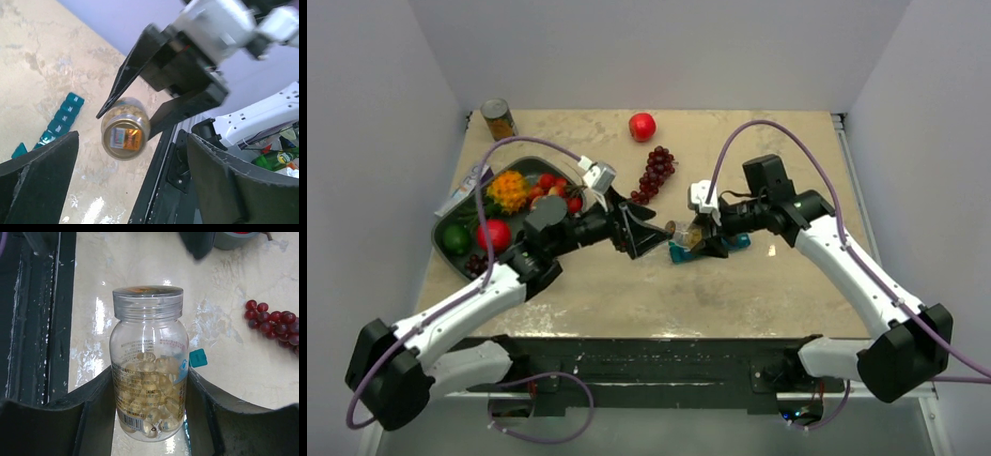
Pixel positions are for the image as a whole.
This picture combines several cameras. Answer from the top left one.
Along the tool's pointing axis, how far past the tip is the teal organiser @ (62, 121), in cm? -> 16.1 cm
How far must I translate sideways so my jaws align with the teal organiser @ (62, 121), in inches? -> 6.1 in to the left
